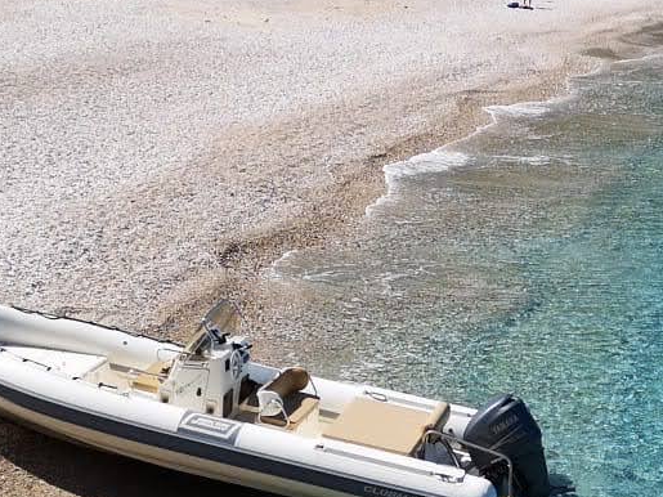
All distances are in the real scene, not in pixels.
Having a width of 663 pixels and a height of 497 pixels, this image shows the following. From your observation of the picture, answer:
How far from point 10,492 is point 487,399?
3.86 meters

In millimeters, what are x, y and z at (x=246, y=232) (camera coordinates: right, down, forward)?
(-916, -162, 16135)

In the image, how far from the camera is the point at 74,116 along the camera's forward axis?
2061 centimetres

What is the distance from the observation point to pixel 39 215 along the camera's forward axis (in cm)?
1584

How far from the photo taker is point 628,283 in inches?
588

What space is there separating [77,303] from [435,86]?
13119 millimetres

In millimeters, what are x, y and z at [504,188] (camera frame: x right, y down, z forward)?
(2246, -768, 18812)

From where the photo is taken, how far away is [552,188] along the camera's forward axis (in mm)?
18870

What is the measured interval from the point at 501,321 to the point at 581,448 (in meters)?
2.89

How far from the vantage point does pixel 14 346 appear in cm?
1129

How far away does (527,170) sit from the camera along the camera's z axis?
19902 mm

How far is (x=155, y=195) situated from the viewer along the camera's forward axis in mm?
17014

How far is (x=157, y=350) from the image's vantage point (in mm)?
10924

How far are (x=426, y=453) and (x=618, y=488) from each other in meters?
1.55

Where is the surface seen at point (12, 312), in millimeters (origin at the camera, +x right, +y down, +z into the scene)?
(-2433, 503, 11362)

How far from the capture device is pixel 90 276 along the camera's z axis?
14066mm

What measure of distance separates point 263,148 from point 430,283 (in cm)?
572

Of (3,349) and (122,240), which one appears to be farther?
(122,240)

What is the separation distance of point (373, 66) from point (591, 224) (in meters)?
10.1
